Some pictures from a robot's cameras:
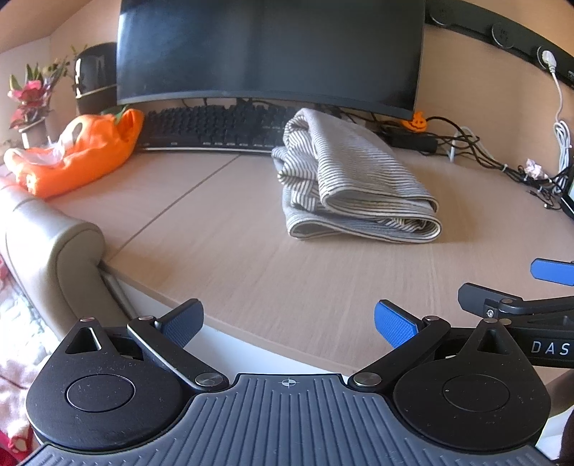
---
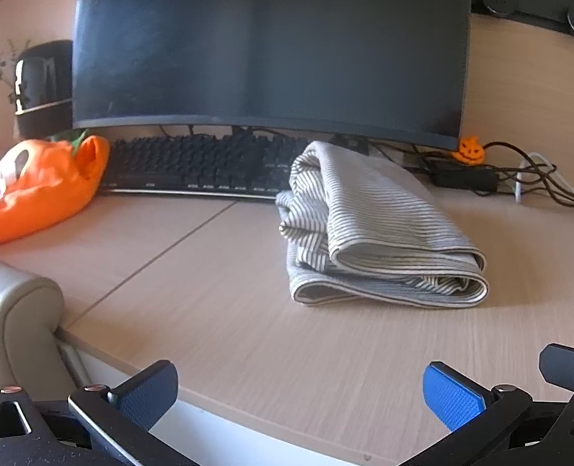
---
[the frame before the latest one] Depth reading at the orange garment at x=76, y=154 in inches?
14.3
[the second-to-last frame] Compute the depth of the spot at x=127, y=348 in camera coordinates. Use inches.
3.2
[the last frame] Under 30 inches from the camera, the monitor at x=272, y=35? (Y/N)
Y
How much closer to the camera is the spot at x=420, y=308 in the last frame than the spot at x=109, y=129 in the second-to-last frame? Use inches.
4.8
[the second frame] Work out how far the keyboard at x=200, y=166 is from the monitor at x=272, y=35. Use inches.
8.7
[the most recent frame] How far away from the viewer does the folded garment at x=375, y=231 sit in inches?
11.8
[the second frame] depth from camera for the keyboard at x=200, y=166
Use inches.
21.7
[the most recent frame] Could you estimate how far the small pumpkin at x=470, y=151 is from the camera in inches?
22.6
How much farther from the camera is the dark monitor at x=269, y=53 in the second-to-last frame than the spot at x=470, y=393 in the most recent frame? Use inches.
12.4
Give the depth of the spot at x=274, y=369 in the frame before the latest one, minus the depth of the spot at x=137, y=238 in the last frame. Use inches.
-9.1
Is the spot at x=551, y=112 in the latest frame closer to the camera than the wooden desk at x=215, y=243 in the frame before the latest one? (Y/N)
N
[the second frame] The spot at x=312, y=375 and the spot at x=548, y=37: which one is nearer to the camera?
spot at x=312, y=375
